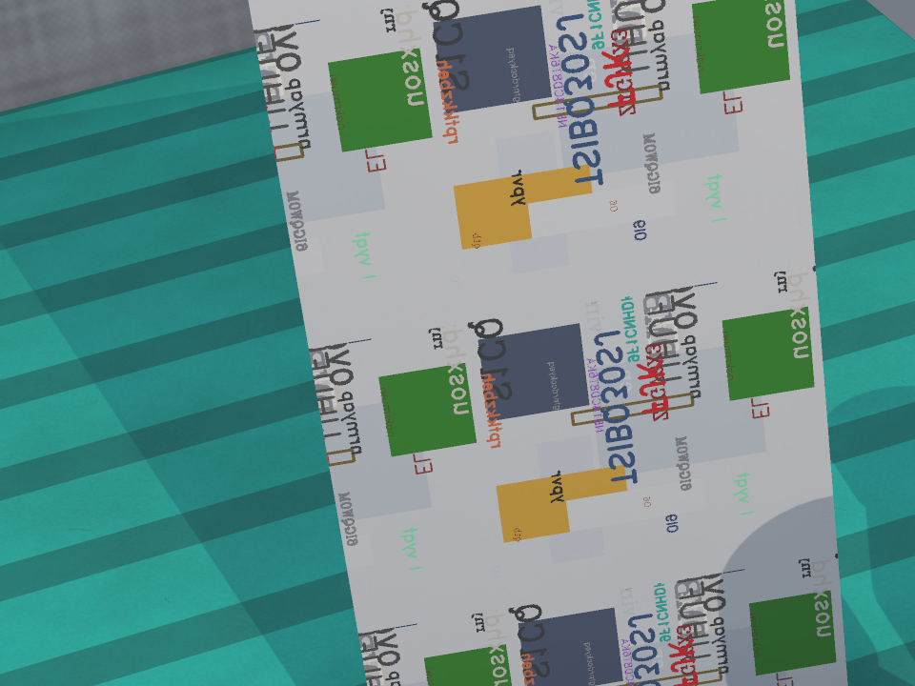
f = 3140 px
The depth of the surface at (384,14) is 0.531 meters.
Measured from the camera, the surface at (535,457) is 0.578 meters away.
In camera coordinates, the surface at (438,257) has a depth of 0.555 meters.
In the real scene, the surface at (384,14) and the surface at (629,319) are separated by 0.076 meters, point to point.
